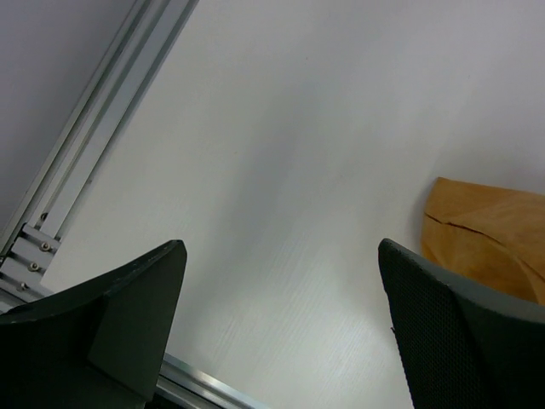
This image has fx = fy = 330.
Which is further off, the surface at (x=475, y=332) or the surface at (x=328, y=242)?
the surface at (x=328, y=242)

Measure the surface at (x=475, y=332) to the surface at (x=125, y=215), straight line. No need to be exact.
approx. 42 centimeters

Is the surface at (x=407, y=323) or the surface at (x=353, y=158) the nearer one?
the surface at (x=407, y=323)

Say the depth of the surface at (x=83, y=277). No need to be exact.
approx. 42 centimeters

